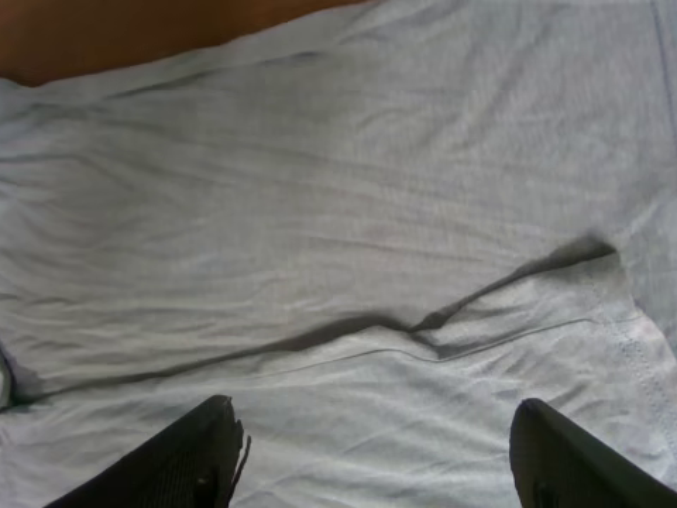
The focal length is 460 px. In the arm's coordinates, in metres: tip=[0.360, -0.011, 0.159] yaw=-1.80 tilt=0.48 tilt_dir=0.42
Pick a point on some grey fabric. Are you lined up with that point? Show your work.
Grey fabric: at (244, 198)
Spot straight below the gripper: (465, 300)
Gap right in the image ≈ -0.139 m
Gap up in the image ≈ 0.059 m
Image right, in the arm's axes = (cos(yaw), sin(yaw)) = (cos(-1.80), sin(-1.80)) = (-0.227, -0.974)
Image up, in the arm's axes = (-sin(yaw), cos(yaw)) = (0.974, -0.227)
Move = gap right × image right + gap up × image up = -0.139 × (-0.227, -0.974) + 0.059 × (0.974, -0.227) = (0.089, 0.122) m
Goal = tip + move = (0.360, -0.011) + (0.089, 0.122) = (0.449, 0.111) m
Distance to move = √(0.089² + 0.122²) = 0.151 m
Lined up (within 0.02 m)? 0.151 ≥ 0.02, so no
